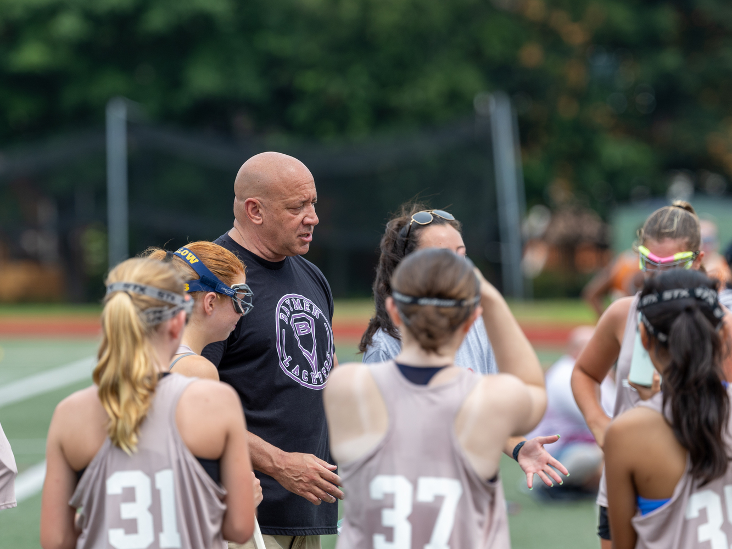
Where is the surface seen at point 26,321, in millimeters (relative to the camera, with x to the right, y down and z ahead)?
(-8367, 1158, 42134)

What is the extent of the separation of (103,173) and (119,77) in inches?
420

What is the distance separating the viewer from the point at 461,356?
651 cm

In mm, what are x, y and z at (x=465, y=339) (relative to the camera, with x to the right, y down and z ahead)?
(384, 250, 6570)

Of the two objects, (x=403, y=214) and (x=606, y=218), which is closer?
(x=403, y=214)

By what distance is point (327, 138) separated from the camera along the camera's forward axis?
54.0 metres

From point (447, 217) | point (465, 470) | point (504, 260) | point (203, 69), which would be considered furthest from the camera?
point (203, 69)

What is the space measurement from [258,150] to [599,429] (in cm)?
3958

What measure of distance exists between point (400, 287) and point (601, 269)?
55.0 meters

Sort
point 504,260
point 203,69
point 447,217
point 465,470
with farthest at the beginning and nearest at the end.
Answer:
1. point 203,69
2. point 504,260
3. point 447,217
4. point 465,470

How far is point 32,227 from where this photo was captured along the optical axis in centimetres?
4482

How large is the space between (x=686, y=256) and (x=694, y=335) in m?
1.93

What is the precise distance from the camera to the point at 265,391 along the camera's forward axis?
670 centimetres

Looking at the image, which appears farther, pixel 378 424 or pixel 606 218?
pixel 606 218

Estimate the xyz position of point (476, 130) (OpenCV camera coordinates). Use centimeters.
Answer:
(279, -361, 4297)

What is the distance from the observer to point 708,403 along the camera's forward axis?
4476mm

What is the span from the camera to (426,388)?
440 cm

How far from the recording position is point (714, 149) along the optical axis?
60549mm

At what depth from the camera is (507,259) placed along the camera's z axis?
1669 inches

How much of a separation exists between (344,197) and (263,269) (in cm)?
3622

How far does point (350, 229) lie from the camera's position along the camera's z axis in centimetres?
4275

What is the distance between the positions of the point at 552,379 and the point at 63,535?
33.3 feet

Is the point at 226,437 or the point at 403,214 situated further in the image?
the point at 403,214
